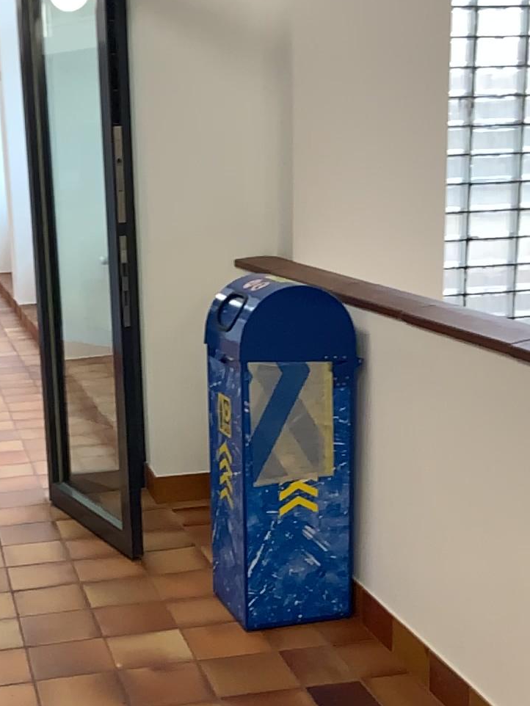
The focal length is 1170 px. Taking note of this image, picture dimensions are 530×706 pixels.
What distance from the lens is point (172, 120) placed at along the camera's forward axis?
4.83 m

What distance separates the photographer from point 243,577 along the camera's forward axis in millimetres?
3630

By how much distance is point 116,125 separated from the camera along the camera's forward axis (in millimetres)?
4063

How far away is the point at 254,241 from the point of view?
16.6ft

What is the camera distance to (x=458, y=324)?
3.05m

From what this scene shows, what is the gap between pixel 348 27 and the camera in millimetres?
4762

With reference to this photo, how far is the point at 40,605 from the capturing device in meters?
3.89

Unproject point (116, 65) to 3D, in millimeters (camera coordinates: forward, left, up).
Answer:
(4037, 504, 967)

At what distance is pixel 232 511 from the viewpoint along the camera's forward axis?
3605 mm

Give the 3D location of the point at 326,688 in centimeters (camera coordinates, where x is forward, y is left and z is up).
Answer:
(327, -18, -95)

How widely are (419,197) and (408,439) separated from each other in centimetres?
191

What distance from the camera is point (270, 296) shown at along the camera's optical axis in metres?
3.60

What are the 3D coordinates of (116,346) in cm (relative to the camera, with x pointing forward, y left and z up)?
(427, 54, 2)
